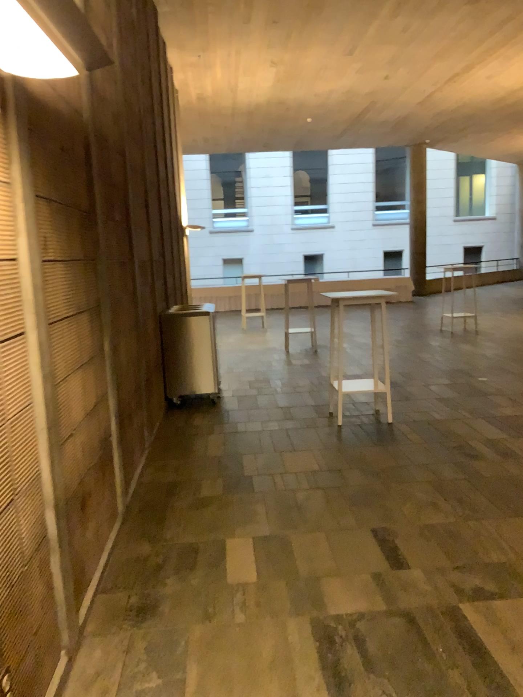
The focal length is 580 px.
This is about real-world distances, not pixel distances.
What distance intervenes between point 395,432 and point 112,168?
119 inches

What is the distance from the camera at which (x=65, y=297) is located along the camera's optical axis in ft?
8.36

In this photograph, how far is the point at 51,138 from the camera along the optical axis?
8.11 feet

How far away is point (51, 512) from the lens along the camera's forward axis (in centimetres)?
214

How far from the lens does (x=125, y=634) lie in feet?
8.02

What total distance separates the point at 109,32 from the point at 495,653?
251 cm

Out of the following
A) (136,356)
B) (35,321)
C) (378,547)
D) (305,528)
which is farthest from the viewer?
(136,356)

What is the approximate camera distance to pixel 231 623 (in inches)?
98.0

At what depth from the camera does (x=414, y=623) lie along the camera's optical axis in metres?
2.43

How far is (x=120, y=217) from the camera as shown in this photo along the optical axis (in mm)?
4059

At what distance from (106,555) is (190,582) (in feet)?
1.68

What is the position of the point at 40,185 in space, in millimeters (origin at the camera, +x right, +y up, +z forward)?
(-860, 610, 2281)

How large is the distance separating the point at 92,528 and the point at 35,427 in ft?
3.59

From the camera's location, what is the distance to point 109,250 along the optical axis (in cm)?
360

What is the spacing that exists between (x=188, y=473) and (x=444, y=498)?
5.87 ft

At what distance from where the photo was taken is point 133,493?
3.93 meters

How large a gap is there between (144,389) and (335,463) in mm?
1668

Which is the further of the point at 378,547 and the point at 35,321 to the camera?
the point at 378,547

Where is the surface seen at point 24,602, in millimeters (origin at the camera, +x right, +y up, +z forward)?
(-766, -848, 1890)

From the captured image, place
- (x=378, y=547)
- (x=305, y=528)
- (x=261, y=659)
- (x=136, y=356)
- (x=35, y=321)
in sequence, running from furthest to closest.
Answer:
1. (x=136, y=356)
2. (x=305, y=528)
3. (x=378, y=547)
4. (x=261, y=659)
5. (x=35, y=321)

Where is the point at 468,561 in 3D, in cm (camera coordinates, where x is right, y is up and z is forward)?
(103, -109, 287)

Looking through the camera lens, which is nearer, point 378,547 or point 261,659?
point 261,659
